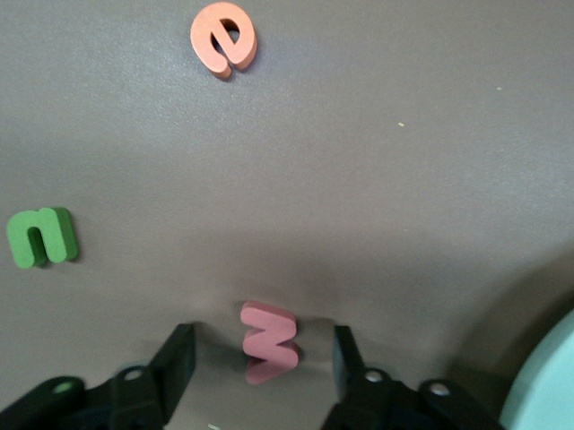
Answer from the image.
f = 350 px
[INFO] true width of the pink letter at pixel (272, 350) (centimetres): 2.2
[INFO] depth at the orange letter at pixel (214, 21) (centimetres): 13.7
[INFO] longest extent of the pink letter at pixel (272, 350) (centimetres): 3.2
